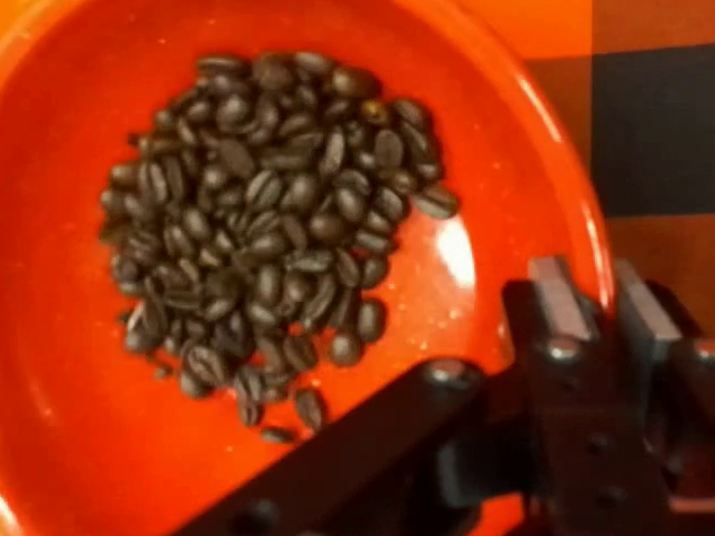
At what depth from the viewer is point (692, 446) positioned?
116 millimetres

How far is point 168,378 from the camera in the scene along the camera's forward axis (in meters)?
0.219

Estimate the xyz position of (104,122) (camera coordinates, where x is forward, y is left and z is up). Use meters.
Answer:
(0.204, 0.061, 0.036)

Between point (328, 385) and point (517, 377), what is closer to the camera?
point (517, 377)

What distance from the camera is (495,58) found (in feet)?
0.489

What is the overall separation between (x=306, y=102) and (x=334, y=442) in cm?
11.5

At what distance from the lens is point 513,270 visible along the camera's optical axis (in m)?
0.190

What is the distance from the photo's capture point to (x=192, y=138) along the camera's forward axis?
0.676 ft

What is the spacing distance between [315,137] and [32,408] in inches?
3.71

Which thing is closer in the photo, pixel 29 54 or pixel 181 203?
pixel 29 54

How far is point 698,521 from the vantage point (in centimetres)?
8.9

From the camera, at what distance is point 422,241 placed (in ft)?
0.673

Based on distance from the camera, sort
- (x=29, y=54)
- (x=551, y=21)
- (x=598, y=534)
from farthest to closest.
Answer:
1. (x=551, y=21)
2. (x=29, y=54)
3. (x=598, y=534)

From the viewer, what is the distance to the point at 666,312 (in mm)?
141

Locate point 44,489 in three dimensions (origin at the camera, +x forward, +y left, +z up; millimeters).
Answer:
(196, 71, -50)

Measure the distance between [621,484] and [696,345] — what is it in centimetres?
4.5

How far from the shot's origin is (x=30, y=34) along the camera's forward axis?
0.173 m

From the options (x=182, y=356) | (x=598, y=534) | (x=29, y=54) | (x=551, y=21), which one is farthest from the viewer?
(x=182, y=356)

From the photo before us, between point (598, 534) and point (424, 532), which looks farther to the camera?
point (424, 532)

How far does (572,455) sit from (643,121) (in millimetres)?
121

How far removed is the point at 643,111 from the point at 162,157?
12.0 centimetres

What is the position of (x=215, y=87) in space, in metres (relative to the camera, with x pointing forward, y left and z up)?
(0.204, 0.035, 0.045)

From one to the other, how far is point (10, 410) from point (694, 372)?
0.155 metres
